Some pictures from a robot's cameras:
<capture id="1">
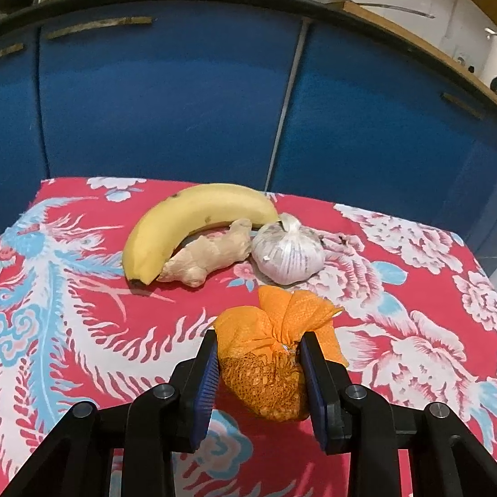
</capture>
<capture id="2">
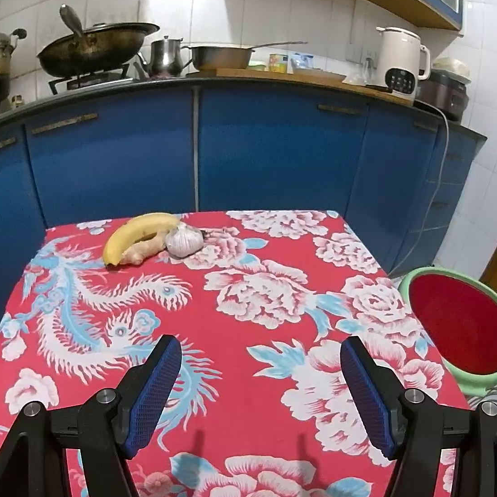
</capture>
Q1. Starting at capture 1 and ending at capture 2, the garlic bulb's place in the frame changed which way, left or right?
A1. left

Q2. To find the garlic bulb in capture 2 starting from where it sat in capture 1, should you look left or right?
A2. left

